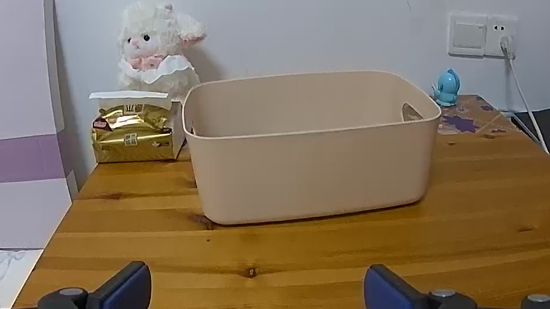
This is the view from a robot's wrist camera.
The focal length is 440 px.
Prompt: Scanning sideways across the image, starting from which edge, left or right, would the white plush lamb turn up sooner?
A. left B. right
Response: A

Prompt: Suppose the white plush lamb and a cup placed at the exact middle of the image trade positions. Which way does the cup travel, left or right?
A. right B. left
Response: B

